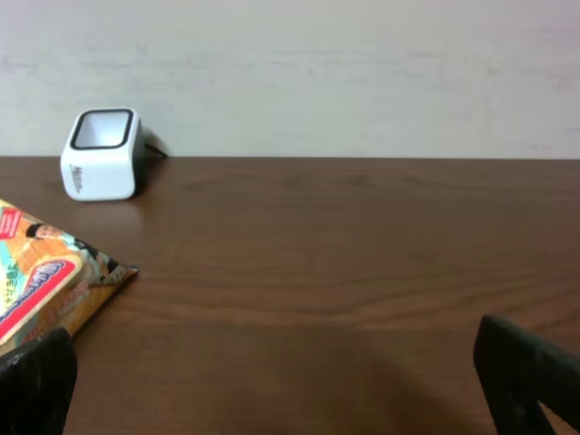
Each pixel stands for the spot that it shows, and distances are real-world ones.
### What distance is there between pixel <315, 317> and pixel <247, 388>?
84 mm

### Along the viewing direction, how far away is pixel <342, 401>?
260 mm

### Say the depth of pixel <247, 388>.
267 mm

### What distance is pixel <572, 407> from the camera at?
68 mm

### Give me the depth of pixel <191, 187>.
514 mm

### Looking at this photo, what's the depth of pixel <177, 268>?
374 mm

### How much further away from here is pixel <573, 222> than pixel <315, 317>?
129 mm

